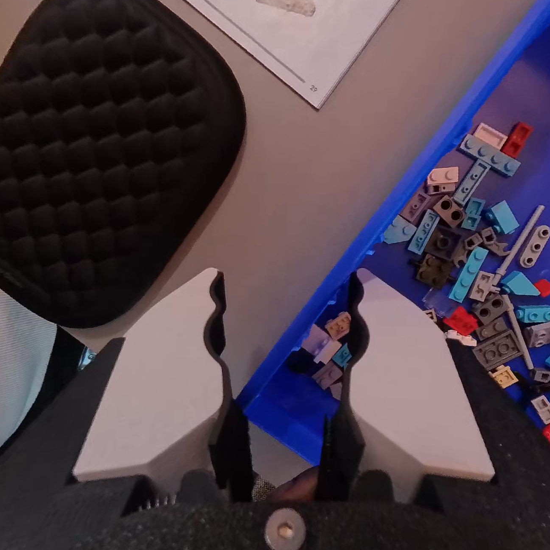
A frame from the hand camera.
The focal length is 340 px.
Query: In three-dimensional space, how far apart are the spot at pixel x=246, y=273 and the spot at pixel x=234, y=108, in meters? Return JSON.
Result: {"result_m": 0.090}
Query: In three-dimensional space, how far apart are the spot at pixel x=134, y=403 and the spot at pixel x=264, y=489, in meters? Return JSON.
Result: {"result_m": 0.196}
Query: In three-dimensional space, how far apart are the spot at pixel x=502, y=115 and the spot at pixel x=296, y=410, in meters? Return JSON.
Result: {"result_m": 0.193}
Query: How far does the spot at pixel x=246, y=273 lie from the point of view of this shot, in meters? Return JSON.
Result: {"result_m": 0.210}
